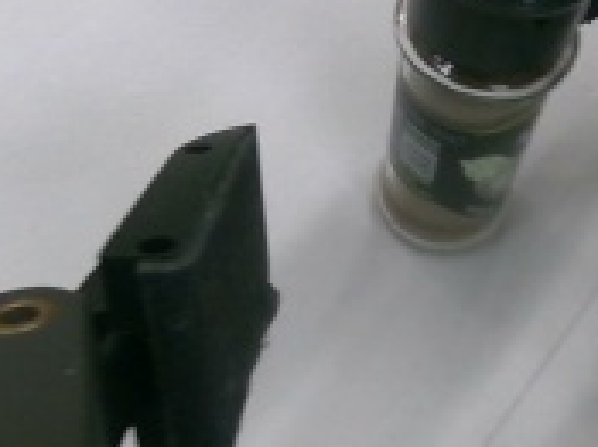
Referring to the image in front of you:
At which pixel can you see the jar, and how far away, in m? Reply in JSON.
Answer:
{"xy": [473, 117], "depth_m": 0.166}

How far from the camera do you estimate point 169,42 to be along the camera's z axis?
0.27 metres

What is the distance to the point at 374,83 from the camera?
257 mm

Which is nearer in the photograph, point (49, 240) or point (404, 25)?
point (404, 25)

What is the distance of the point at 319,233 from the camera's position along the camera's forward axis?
22.8 cm

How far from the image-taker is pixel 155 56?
0.867 ft

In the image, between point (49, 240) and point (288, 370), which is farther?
point (49, 240)

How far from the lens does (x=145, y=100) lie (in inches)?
10.04

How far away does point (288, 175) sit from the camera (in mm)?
239

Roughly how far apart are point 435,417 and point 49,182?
0.445 ft

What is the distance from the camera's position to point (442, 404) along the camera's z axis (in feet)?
0.66

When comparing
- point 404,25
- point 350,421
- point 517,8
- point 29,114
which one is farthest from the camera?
point 29,114

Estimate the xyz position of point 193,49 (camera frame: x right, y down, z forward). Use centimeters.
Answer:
(-3.5, -5.9, 26.5)

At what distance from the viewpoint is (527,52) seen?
0.15m

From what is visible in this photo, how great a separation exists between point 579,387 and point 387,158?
0.279 feet

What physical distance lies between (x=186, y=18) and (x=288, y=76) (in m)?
0.04

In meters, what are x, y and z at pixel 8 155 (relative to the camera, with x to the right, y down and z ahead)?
(-0.087, -0.021, 0.246)

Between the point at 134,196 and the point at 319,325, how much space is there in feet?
0.23
